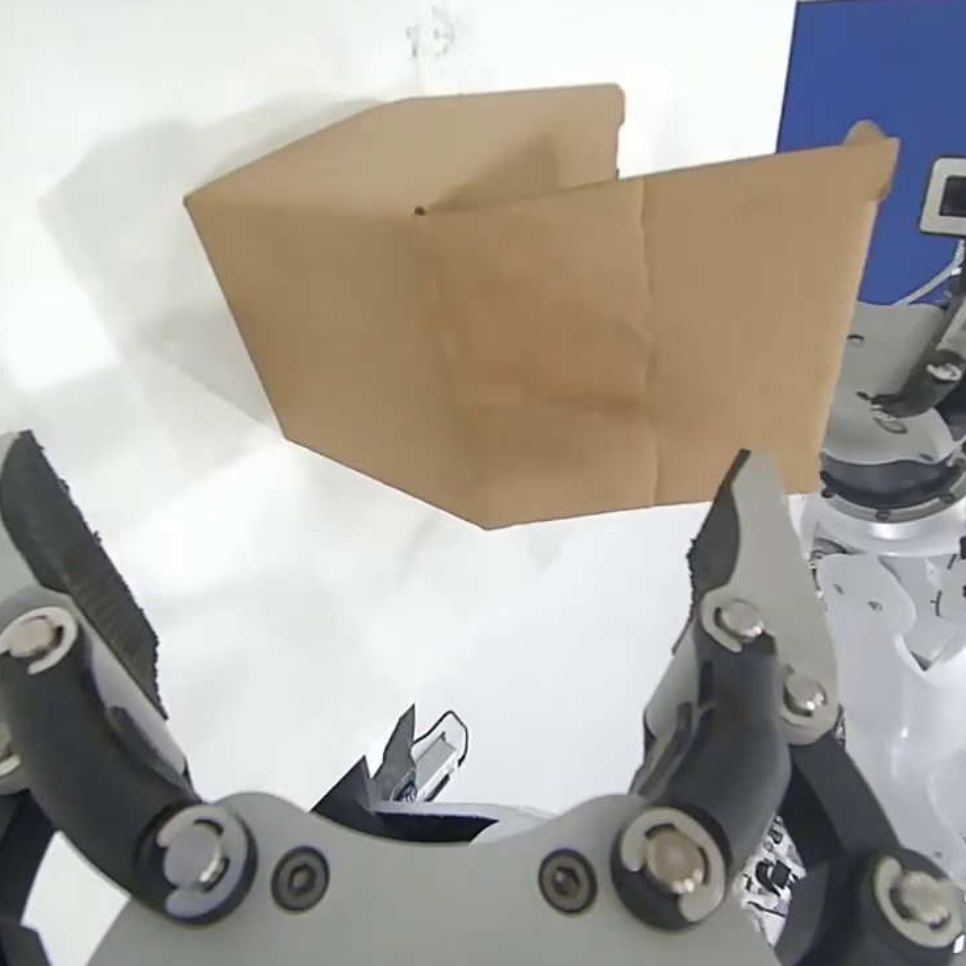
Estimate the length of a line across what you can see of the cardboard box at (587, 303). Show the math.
Real size ~ 14.3 cm
Edges: (239, 327), (857, 285)
Apparent size = sqrt((857 - 239)**2 + (327 - 285)**2) = 619 px
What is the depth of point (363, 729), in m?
0.286
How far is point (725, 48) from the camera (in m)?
0.371
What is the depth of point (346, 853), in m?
0.060
